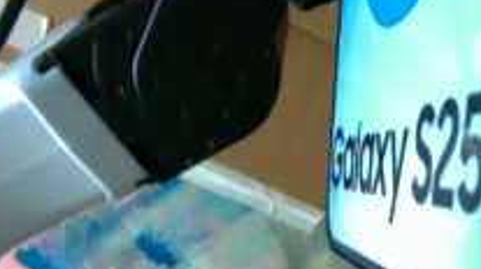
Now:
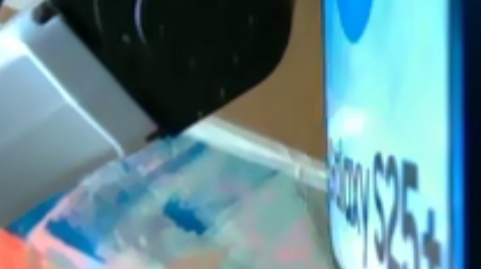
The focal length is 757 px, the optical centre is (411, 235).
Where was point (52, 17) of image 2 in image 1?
[51, 67]
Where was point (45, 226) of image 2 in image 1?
[14, 254]
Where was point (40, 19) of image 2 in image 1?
[39, 69]
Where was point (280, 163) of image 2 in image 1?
[253, 200]
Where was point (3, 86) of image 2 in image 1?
out of view
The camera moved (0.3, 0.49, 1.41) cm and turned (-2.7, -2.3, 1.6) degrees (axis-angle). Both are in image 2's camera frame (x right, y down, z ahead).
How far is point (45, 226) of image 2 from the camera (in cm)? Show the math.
Match in image 1: (14, 254)
Lens distortion: small
Corrected for the turn = (14, 254) rotated by (2.7, 2.3, -1.6) degrees = (52, 229)
Shift in x = 52 - 45 = 7 px, too small to triangulate
Depth ≈ 99.2 cm
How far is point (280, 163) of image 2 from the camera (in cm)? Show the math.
Match in image 1: (253, 200)
Lens distortion: small
Corrected for the turn = (253, 200) rotated by (2.7, 2.3, -1.6) degrees = (283, 169)
Shift in y = 169 - 163 = 6 px, too small to triangulate
Depth ≈ 95.7 cm
